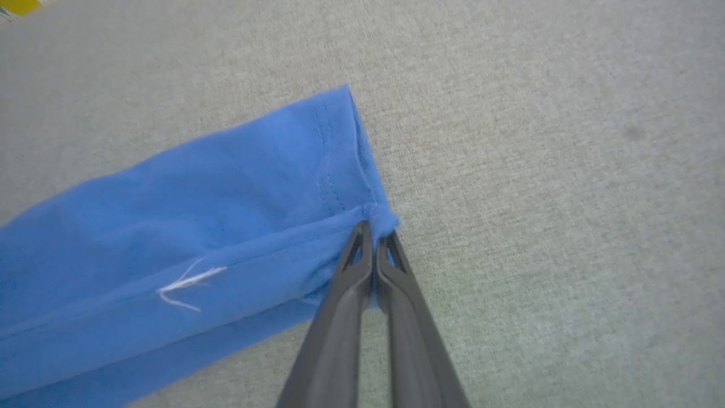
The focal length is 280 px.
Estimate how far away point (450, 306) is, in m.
0.114
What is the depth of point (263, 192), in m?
0.125
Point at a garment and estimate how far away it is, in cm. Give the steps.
Location: (212, 208)
Endpoints: (141, 162), (217, 358)
Apparent span = sqrt((217 - 141)^2 + (358 - 162)^2) = 210 px
Real span: about 9.9 cm
Depth = focal length * real span / apparent span = 280 * 9.9 / 210 = 13.2 cm
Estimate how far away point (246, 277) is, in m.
0.106
